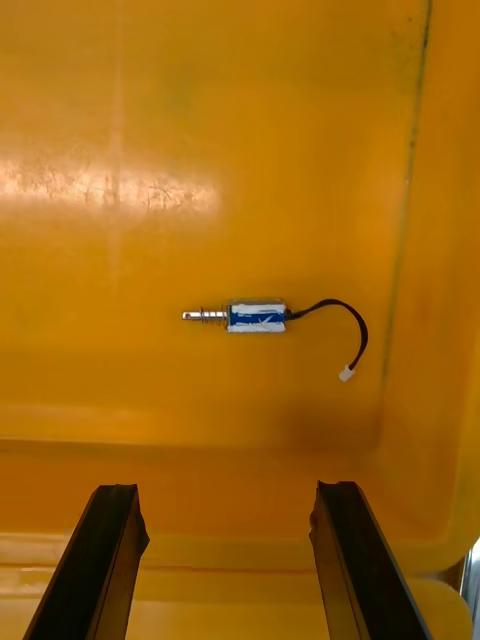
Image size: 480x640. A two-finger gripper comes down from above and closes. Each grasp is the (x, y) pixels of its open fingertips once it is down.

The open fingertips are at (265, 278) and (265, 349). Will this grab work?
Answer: Yes

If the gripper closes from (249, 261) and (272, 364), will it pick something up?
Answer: Yes

